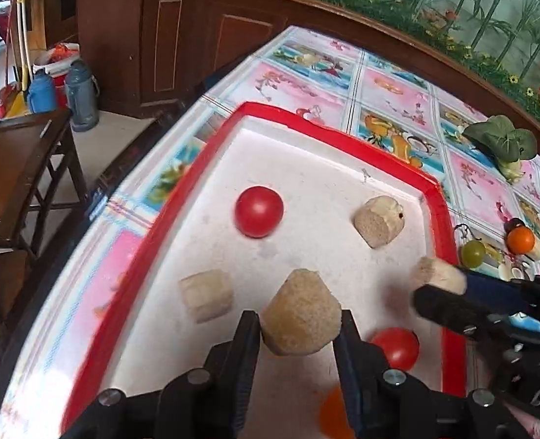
**From the camera, how far is the tomatoes near [258, 211]?**
18.2 cm

**What depth does the camera see the red-rimmed tray near [323, 182] at?**
24.9 cm

**Is the point at [471, 345] or the point at [396, 141] the nearer one?**
The point at [471, 345]

**What's the depth to the point at [76, 391]?**
9.6 cm

